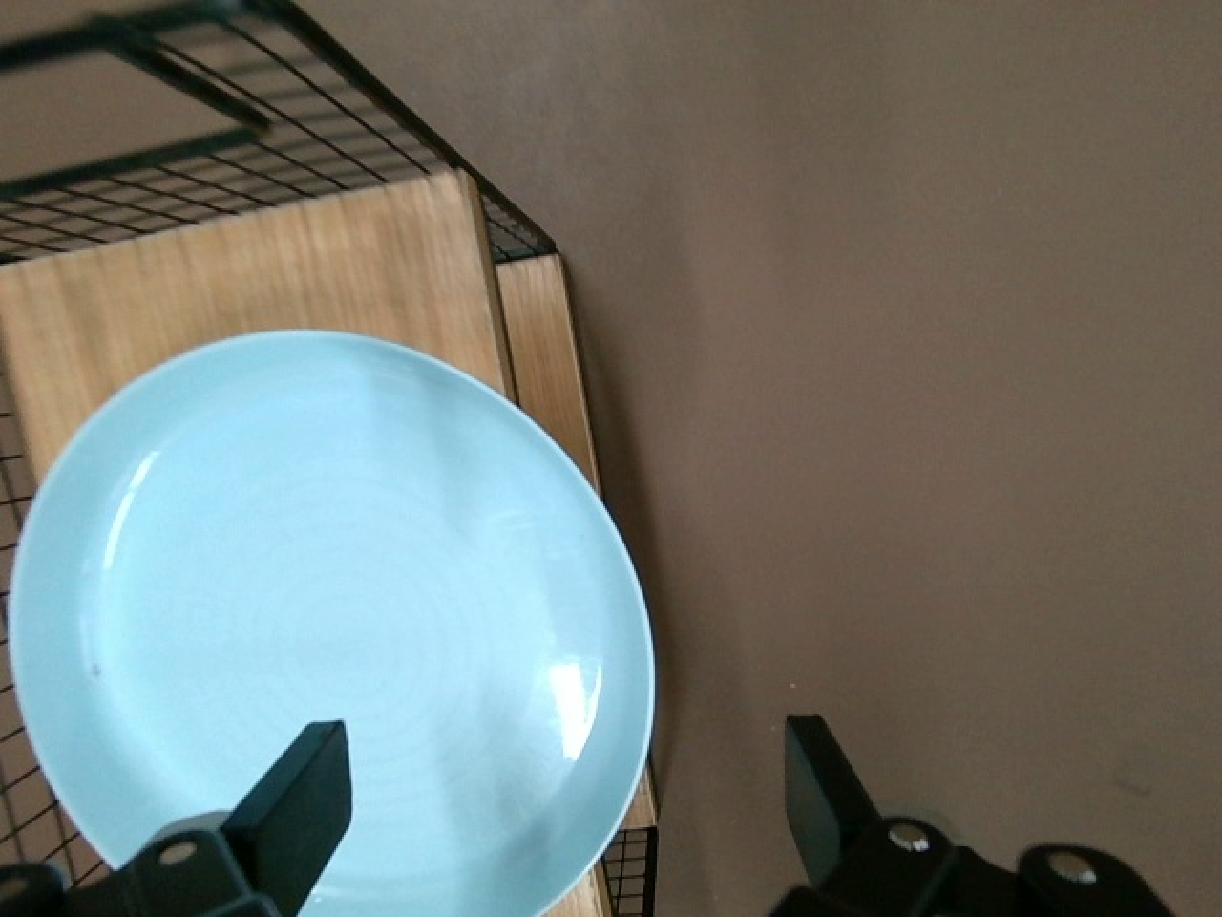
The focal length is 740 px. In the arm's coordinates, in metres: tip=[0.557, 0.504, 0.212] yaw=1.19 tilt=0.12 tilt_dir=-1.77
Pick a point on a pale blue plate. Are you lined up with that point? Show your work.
Pale blue plate: pixel (302, 526)
Going straight down, the gripper lands at: (589, 666)
Offset right in the picture ≈ -0.079 m
Offset up in the picture ≈ 0.037 m
Picture right, in the arm's axes = (cos(yaw), sin(yaw)) = (cos(1.19), sin(1.19)) = (0.372, 0.928)
Picture up, in the arm's axes = (-sin(yaw), cos(yaw)) = (-0.928, 0.372)
Move = offset right × picture right + offset up × picture up = -0.079 × (0.372, 0.928) + 0.037 × (-0.928, 0.372) = (-0.064, -0.060) m
Goal = tip + move = (0.557, 0.504) + (-0.064, -0.060) = (0.493, 0.444) m
Length of the move = √((-0.064)² + (-0.060)²) = 0.088 m
Lined up (within 0.02 m)? 0.088 ≥ 0.02, so no
